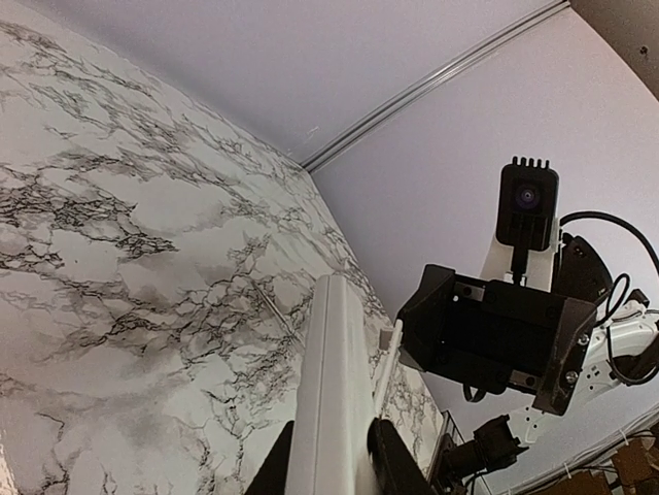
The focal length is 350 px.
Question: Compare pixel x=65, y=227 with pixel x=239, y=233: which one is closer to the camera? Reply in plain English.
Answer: Comparing pixel x=65, y=227 and pixel x=239, y=233, the smaller distance from the camera belongs to pixel x=65, y=227.

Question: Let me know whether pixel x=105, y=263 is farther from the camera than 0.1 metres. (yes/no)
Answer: Yes

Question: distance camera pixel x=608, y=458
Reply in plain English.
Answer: Pixel x=608, y=458 appears at a camera distance of 0.547 metres.

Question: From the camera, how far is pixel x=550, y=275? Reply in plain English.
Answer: The estimated depth of pixel x=550, y=275 from the camera is 0.200 metres.

